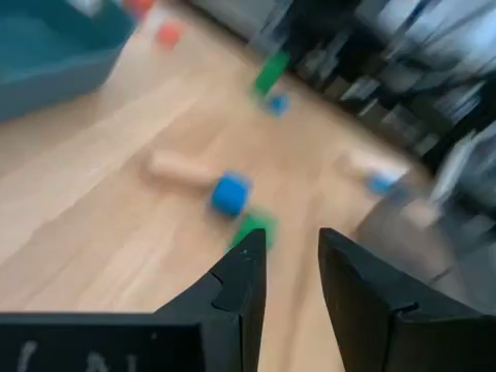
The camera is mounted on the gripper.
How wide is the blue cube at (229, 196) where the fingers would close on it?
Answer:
3.2 cm
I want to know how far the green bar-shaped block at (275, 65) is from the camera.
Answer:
51.4 cm
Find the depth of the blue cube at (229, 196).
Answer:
30.2 cm
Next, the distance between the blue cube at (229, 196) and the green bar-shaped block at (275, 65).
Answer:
29.4 cm
